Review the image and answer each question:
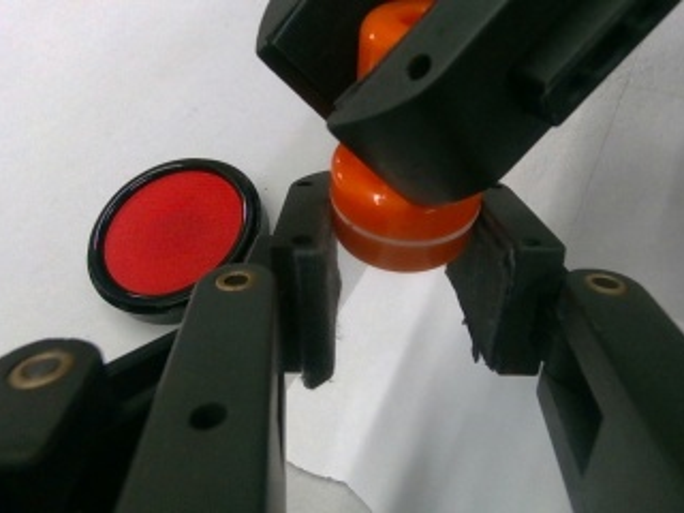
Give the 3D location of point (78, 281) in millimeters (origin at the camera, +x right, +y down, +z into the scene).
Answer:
(-106, 10, 191)

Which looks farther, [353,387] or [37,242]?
[37,242]

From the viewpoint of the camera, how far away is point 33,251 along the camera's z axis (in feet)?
0.666

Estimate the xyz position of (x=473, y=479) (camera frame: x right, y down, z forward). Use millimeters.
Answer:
(38, 64, 131)

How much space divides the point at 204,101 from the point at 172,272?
0.102 metres

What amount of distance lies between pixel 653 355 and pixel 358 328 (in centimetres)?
10.7

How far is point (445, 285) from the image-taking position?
161 millimetres

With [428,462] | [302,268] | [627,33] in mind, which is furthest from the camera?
[428,462]

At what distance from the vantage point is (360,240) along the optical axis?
7.7 cm

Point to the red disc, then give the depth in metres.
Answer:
[174, 231], 0.179 metres

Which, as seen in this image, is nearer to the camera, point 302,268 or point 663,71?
point 302,268

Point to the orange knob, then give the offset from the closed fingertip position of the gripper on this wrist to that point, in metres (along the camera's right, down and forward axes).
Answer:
(396,219), offset (-0.001, -0.001, -0.037)

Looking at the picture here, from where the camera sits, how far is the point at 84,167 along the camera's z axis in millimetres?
223

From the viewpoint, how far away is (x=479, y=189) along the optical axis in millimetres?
60

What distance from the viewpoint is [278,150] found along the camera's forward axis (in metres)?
0.206

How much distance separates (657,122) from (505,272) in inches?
5.91

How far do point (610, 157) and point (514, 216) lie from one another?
4.59 inches

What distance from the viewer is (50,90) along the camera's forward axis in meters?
0.257

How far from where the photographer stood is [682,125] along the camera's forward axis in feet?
0.579
